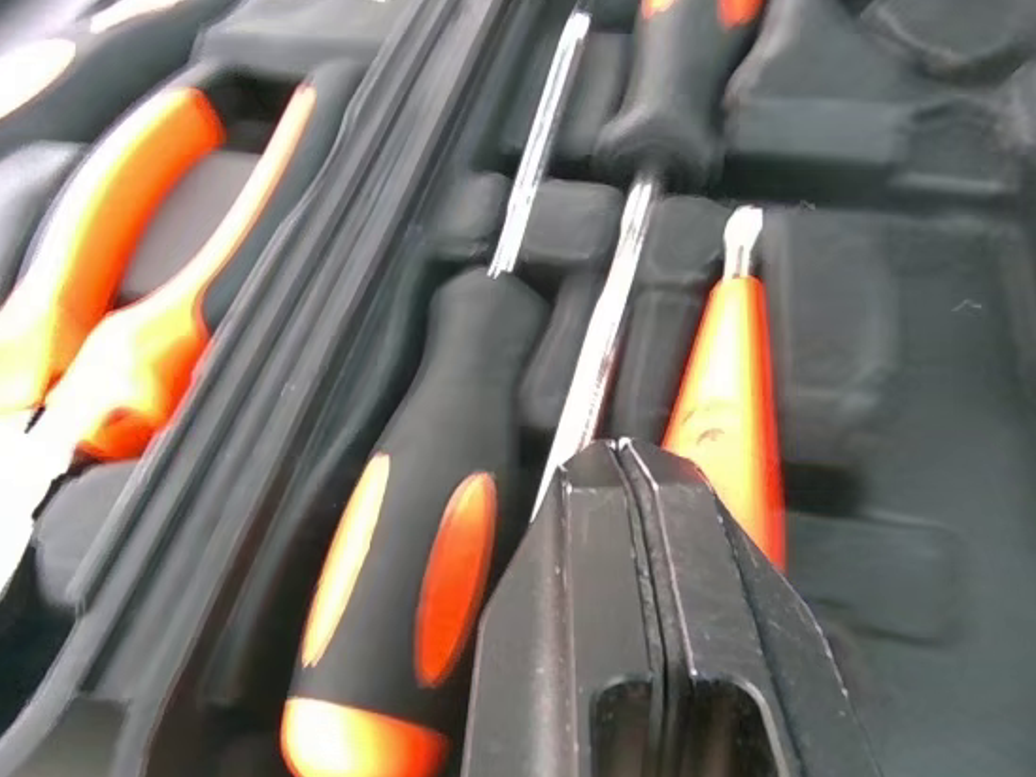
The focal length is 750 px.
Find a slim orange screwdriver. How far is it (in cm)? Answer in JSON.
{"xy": [725, 417], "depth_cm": 10.7}
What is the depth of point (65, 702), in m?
0.091
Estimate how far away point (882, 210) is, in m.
0.152
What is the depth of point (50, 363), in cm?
12.3
